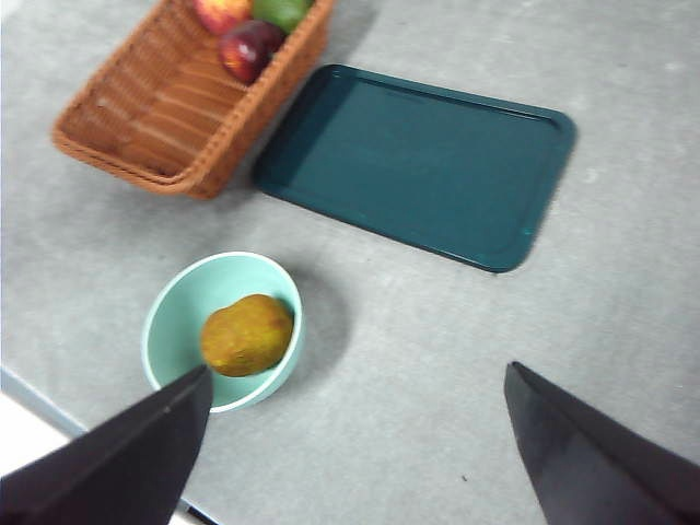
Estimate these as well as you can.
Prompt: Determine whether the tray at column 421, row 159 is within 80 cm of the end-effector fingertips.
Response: yes

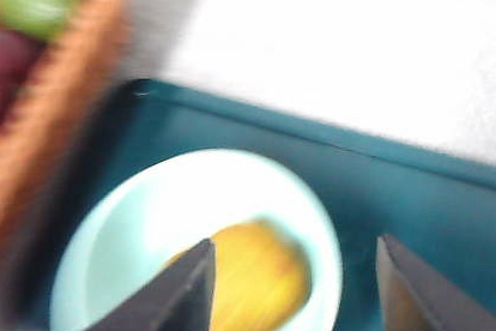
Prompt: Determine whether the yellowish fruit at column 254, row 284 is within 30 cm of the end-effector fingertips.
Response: yes

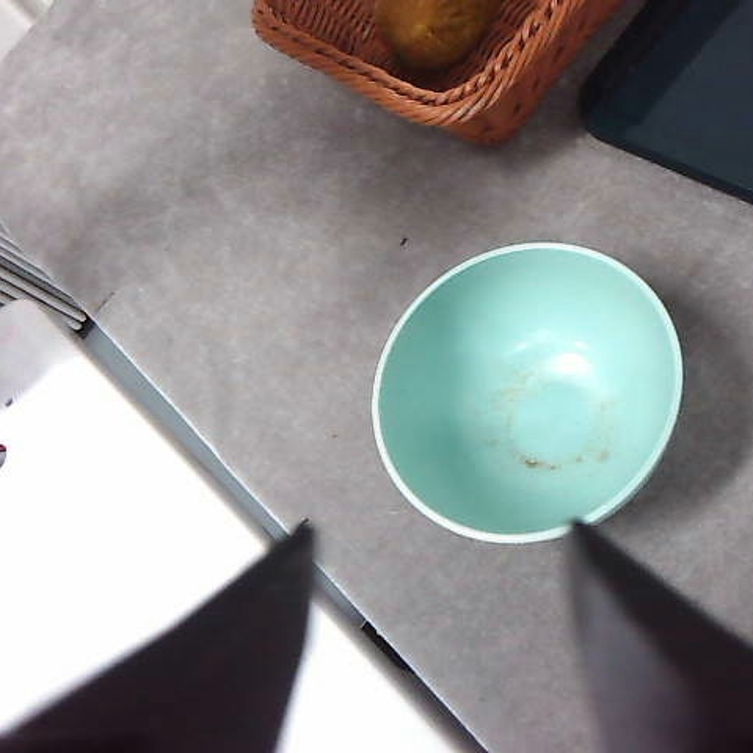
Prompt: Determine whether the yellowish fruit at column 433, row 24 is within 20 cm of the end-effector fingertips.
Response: no

